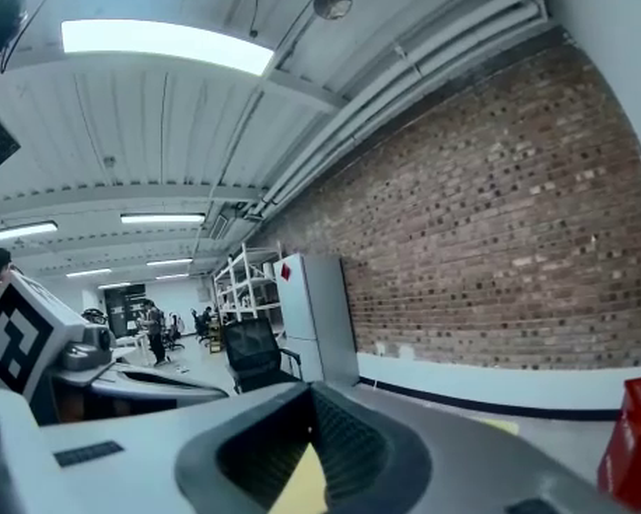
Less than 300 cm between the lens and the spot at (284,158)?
Yes.
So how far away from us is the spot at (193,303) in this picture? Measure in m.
Approximately 4.894 m.
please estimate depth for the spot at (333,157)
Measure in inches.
Approximately 85.5 in.
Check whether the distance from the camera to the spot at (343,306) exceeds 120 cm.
Yes.
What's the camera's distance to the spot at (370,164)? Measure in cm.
Approximately 194.2 cm.
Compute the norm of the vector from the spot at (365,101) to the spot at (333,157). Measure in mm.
Approximately 770 mm.
